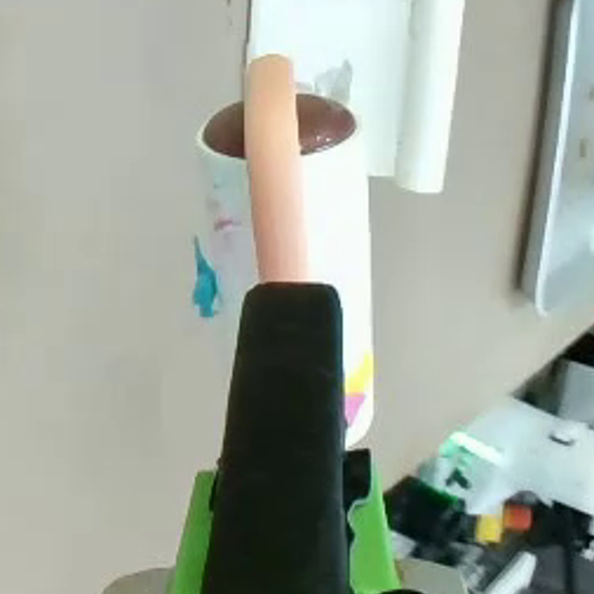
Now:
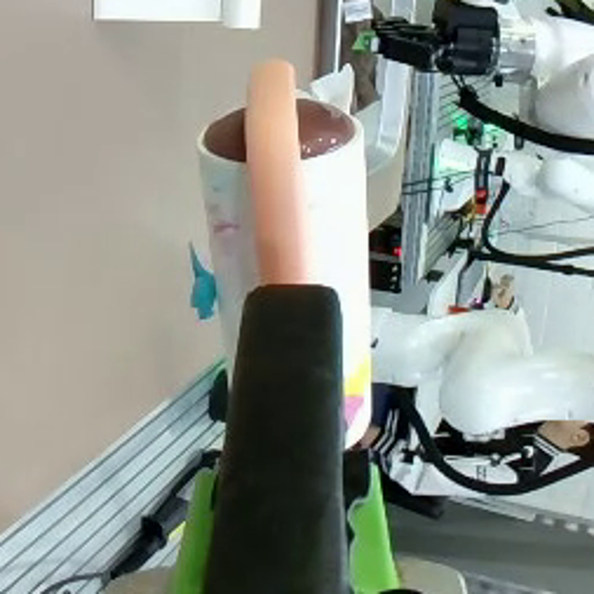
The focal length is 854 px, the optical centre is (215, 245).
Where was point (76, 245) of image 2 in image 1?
[205, 413]
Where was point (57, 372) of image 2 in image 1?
[170, 542]
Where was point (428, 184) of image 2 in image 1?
out of view
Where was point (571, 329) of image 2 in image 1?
out of view
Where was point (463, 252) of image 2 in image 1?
out of view
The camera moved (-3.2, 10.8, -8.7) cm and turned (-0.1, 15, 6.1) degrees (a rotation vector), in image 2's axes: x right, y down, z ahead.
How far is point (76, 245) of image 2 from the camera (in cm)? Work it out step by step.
Same point in image 1: (205, 413)
Lens distortion: small
Corrected for the turn = (205, 413) rotated by (0.1, -15, -6.1) degrees = (-5, 430)
Shift in y = 430 - 245 = 185 px
Pixels from centre = 430 - 245 = 185 px
Depth = (focal length * move down - pixels from centre * move ahead) / shift = (854 * 10.8 - 185 * (-8.7)) / 185 = (9223.2 - (-1609.5)) / 185 = 10832.7 / 185 = 58.6 cm
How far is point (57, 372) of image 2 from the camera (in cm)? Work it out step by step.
Same point in image 1: (170, 542)
Lens distortion: too large to triangulate
Depth: about 58.5 cm
